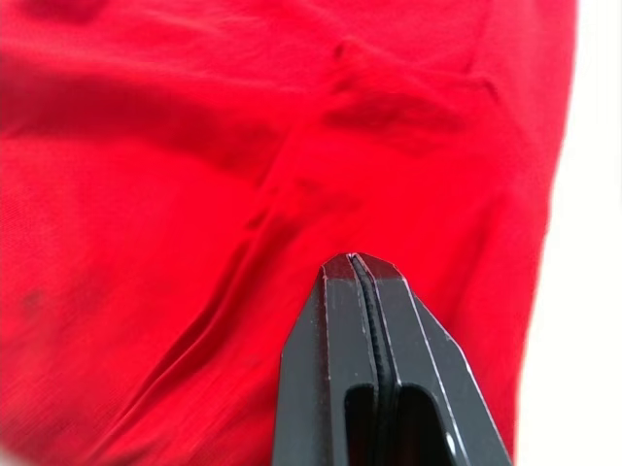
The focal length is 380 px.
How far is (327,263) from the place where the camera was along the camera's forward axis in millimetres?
81

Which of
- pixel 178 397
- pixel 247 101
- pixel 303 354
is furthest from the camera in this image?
pixel 247 101

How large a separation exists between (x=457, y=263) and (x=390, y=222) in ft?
0.067

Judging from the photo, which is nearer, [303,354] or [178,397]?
[303,354]

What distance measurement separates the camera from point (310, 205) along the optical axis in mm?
105

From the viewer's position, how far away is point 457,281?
0.097m

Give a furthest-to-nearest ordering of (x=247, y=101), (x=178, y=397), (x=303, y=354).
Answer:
(x=247, y=101), (x=178, y=397), (x=303, y=354)

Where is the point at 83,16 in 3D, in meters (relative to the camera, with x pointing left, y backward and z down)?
(0.091, -0.151, -0.087)

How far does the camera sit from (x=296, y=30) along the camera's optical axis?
14.4 centimetres

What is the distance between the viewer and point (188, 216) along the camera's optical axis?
0.109 m

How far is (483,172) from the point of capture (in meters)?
0.115

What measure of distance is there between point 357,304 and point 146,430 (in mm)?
54

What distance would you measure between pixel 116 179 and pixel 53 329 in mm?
46

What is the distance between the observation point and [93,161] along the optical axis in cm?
12.0

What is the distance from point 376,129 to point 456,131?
0.026 metres

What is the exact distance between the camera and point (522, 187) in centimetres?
11.5

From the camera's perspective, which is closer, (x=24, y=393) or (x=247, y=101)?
(x=24, y=393)

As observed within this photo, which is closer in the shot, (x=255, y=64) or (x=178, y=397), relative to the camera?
(x=178, y=397)

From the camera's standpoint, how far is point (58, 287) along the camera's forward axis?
100 millimetres

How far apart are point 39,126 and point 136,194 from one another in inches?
1.88

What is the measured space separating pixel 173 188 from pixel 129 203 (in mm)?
13

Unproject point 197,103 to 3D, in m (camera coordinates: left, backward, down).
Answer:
(0.036, -0.121, -0.041)

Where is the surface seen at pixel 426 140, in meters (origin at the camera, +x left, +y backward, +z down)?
(-0.035, -0.118, -0.028)
